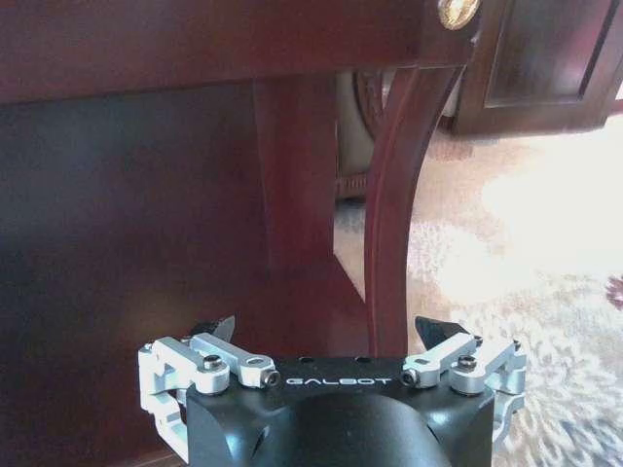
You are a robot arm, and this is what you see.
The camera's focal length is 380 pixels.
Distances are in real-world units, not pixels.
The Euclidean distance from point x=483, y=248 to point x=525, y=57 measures one hundred thirteen centimetres.
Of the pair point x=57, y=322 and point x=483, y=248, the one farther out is point x=483, y=248.
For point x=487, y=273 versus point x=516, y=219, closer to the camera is point x=487, y=273.
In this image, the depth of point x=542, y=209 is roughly one hundred thirty-six centimetres.
